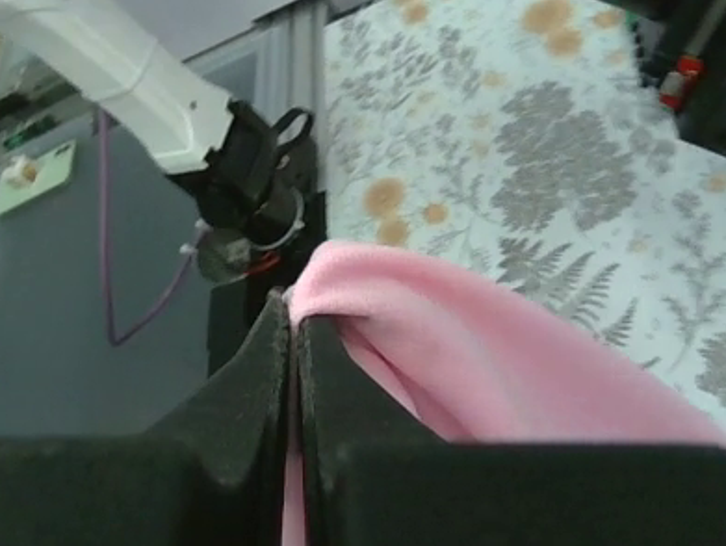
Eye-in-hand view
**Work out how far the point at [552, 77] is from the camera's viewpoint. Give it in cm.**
61.5 centimeters

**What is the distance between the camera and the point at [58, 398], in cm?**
71.4 centimeters

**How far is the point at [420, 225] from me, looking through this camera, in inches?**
23.9 inches

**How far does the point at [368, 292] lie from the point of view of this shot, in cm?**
14.1 centimeters

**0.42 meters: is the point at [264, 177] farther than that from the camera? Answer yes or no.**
Yes

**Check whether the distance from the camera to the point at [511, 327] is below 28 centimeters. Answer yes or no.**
Yes

